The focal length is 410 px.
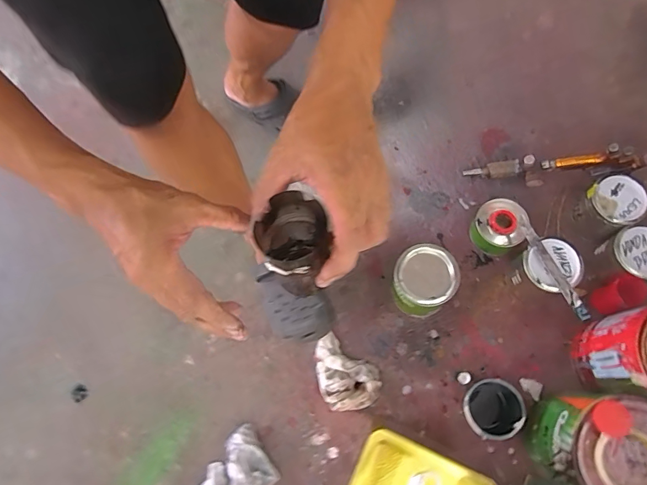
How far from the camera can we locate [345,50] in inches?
11.83

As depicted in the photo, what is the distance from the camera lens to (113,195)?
1.147 ft

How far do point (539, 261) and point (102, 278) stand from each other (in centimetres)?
85.8

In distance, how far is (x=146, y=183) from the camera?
0.37 metres

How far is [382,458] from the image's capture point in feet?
1.71

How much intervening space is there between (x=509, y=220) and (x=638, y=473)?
0.45 m

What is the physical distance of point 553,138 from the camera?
2.920ft

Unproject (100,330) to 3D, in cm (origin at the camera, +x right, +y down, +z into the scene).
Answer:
(-44.5, 17.7, 86.0)

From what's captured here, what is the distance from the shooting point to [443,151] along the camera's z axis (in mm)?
928

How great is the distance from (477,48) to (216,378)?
1.02 meters

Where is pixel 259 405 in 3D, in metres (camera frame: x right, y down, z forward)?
(-0.121, 0.314, 0.800)

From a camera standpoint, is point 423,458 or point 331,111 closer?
point 331,111

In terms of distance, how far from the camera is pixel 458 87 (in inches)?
39.61

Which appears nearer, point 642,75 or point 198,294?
point 198,294

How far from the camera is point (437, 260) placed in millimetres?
708

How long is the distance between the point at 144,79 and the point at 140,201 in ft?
0.48

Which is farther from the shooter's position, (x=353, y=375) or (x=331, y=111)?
(x=353, y=375)

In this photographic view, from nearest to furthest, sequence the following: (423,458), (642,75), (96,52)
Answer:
(96,52)
(423,458)
(642,75)

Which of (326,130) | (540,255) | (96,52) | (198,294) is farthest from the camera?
(540,255)

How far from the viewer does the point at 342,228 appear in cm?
28.7

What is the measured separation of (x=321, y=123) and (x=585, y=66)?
99.8 centimetres

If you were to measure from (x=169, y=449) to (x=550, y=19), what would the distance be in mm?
1295

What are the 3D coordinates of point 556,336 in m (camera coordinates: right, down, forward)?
(0.455, 0.183, 0.765)
